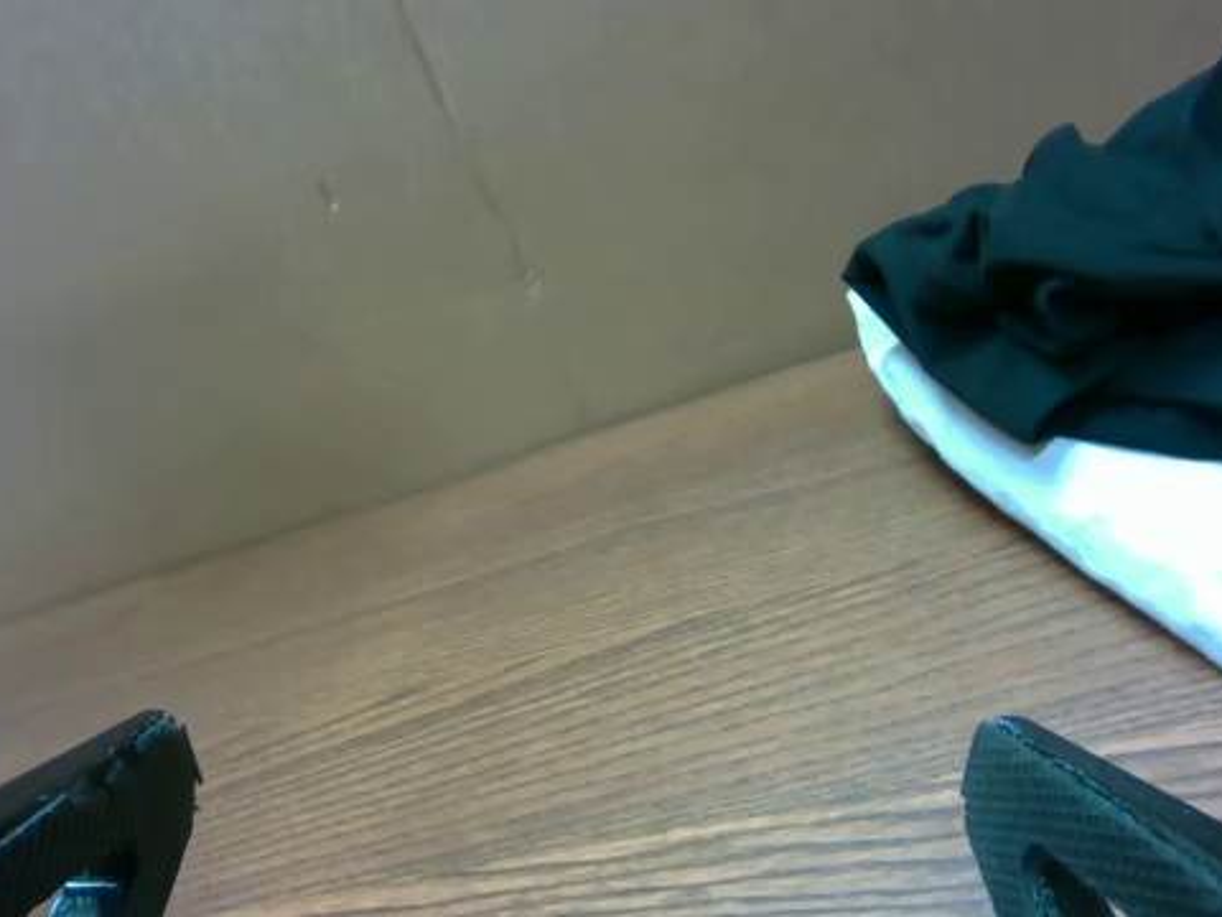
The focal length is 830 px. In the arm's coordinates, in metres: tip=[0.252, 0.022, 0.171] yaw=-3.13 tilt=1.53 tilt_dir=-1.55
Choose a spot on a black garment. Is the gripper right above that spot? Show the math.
Black garment: pixel (1141, 296)
Going straight down, the gripper lands: below the picture
Offset right in the picture ≈ 0.178 m
Offset up in the picture ≈ 0.209 m
Picture right, in the arm's axes = (cos(yaw), sin(yaw)) = (cos(-3.13), sin(-3.13)) = (-1.000, -0.012)
Picture up, in the arm's axes = (-sin(yaw), cos(yaw)) = (0.012, -1.000)
Move = offset right × picture right + offset up × picture up = 0.178 × (-1.000, -0.012) + 0.209 × (0.012, -1.000) = (-0.175, -0.211) m
Target = tip + move = (0.252, 0.022) + (-0.175, -0.211) = (0.077, -0.189) m
Distance to move = √((-0.175)² + (-0.211)²) = 0.274 m
Lined up (within 0.02 m)? 0.274 ≥ 0.02, so no
